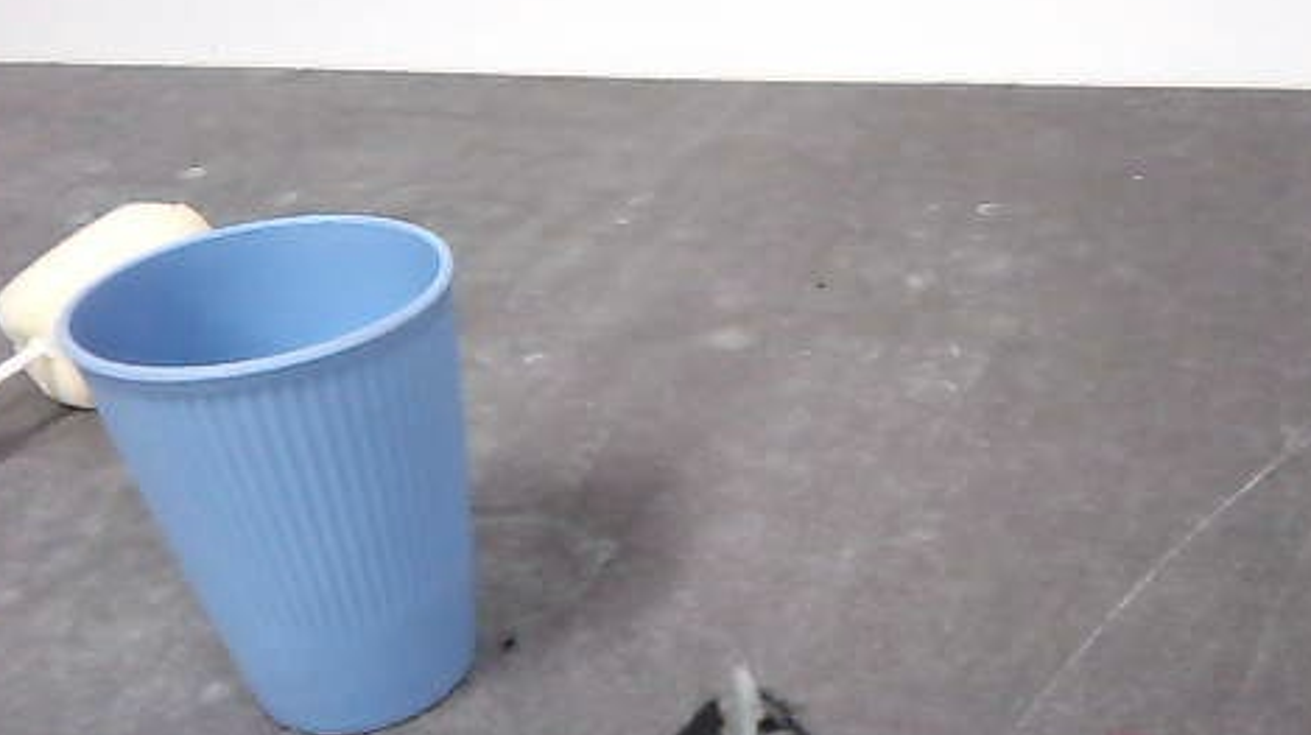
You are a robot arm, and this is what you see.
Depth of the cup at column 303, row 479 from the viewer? It's 26.3 cm away.
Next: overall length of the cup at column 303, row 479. I'd guess 12.5 cm.
